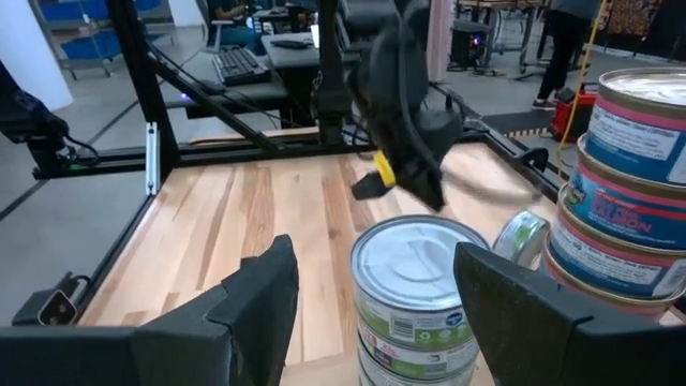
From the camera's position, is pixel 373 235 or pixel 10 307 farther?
pixel 10 307

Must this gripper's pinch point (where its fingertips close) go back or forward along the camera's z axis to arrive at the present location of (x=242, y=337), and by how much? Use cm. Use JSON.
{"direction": "back", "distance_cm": 4.2}

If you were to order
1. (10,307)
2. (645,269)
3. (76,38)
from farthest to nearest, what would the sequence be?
(76,38) → (10,307) → (645,269)

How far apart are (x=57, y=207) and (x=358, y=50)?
2.62 metres

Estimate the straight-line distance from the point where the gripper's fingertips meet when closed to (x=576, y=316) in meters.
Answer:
0.06

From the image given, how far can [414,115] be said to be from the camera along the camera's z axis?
13.93 inches

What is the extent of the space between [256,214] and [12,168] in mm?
3197

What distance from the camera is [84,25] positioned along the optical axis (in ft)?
15.36

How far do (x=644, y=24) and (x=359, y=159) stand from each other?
246.07 inches

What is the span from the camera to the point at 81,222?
2.04m

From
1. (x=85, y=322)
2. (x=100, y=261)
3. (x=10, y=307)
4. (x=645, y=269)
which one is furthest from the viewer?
(x=10, y=307)

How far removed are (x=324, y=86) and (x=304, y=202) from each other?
0.806 feet

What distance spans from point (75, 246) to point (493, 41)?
493.2cm

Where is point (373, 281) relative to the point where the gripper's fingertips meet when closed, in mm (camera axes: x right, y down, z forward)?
(4, 31, 89)

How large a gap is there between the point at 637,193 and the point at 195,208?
614mm

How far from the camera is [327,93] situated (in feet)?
2.35

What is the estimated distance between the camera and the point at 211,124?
1.00 metres

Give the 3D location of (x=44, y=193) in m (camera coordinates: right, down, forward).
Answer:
(-2.072, -0.010, 2.344)

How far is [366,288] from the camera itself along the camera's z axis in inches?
7.63

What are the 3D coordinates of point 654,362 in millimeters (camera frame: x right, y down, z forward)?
(41, 23, 47)

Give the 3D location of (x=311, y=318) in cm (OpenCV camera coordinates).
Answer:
(-4.3, 14.7, 41.2)

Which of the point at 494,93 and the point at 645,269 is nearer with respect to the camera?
the point at 645,269

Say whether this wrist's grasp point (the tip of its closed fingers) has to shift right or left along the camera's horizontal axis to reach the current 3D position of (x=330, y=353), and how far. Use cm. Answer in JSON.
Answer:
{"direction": "left", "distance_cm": 2.9}

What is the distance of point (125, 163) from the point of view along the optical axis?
73.8 cm

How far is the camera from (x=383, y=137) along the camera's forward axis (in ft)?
1.23

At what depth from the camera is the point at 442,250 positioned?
213 millimetres

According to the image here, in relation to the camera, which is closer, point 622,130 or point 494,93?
point 622,130
